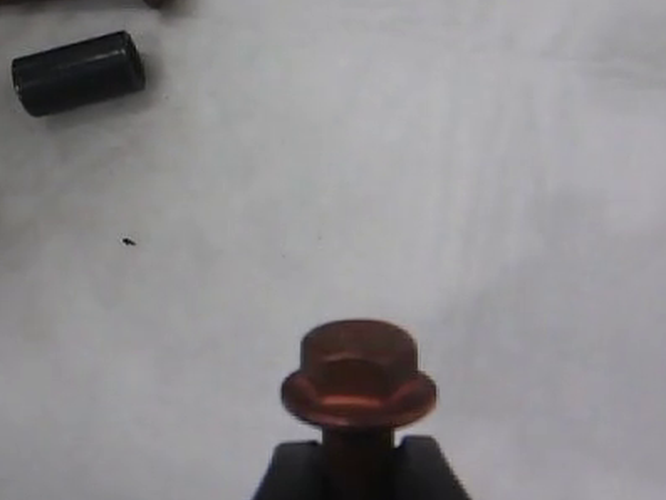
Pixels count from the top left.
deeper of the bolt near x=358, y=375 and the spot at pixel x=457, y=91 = spot at pixel x=457, y=91
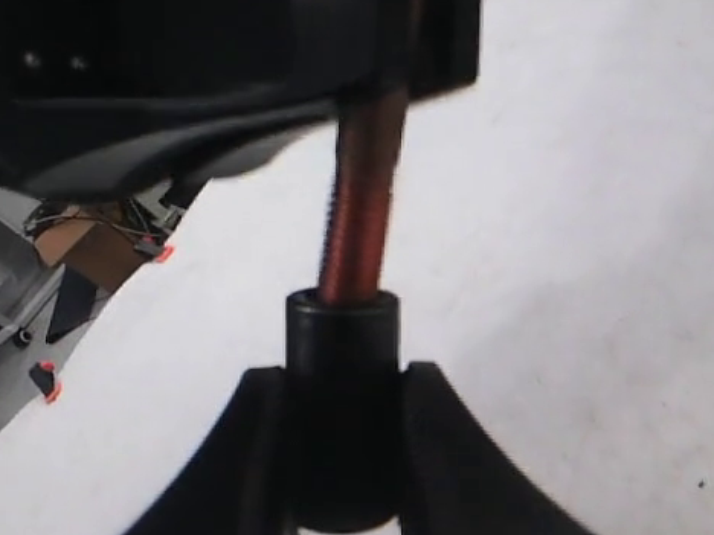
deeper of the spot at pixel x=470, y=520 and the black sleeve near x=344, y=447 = black sleeve near x=344, y=447
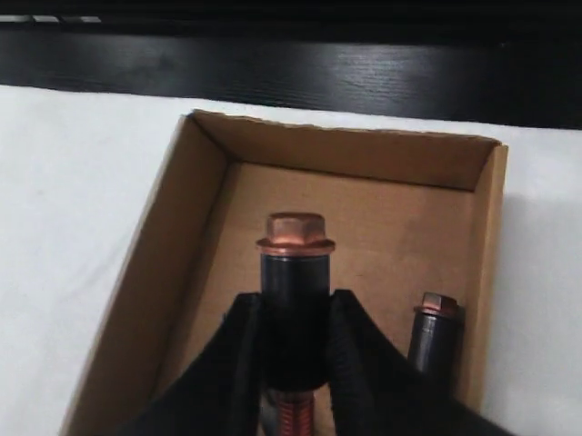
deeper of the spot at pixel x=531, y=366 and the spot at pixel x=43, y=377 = spot at pixel x=43, y=377
